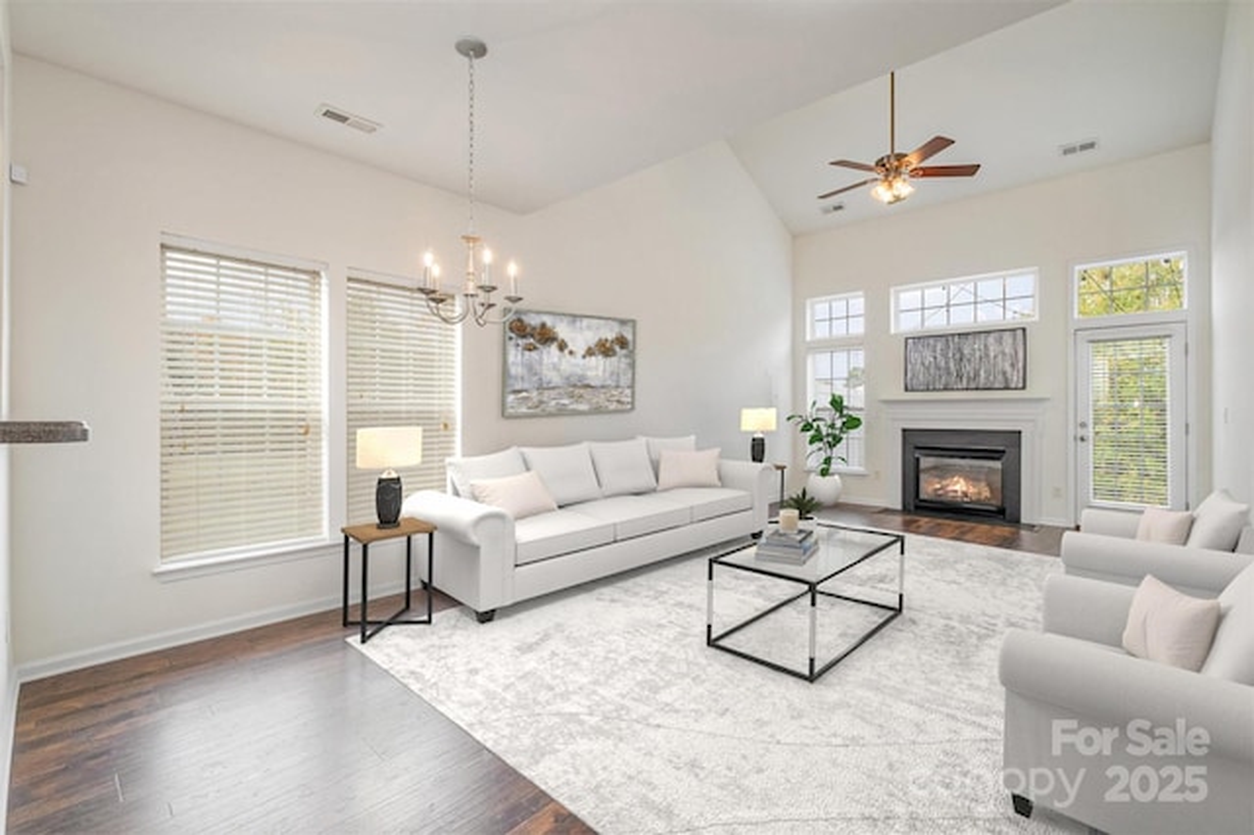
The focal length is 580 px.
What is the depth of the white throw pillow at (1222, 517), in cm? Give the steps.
Edge pixels: (1193, 521), (1250, 521)
True size ≈ 26.9 cm
Size in the image = 1250 - 1193 = 57 px
Distance = focal length × true size / size in the image = 580 × 26.9 / 57 = 273.7 cm
